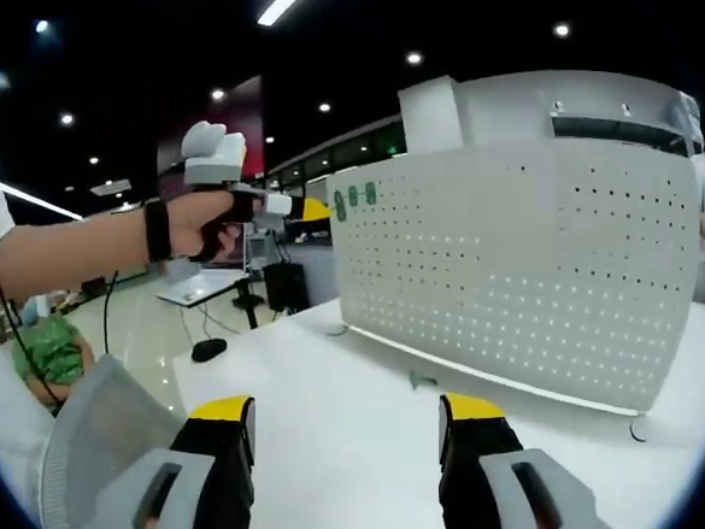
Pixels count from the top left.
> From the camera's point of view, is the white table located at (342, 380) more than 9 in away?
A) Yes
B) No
A)
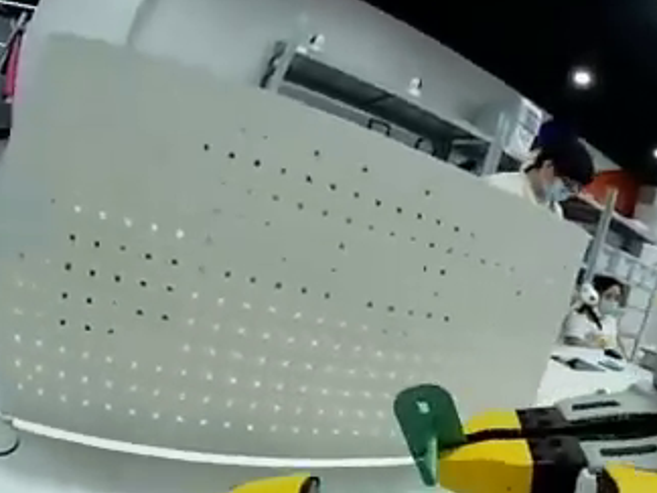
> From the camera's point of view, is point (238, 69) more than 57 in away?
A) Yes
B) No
A)
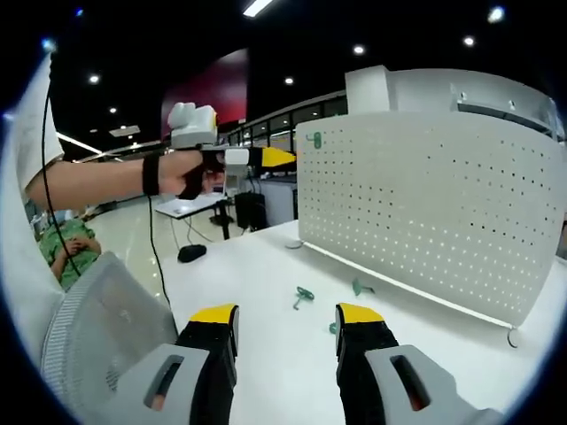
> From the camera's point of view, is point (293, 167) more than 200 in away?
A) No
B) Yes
A)
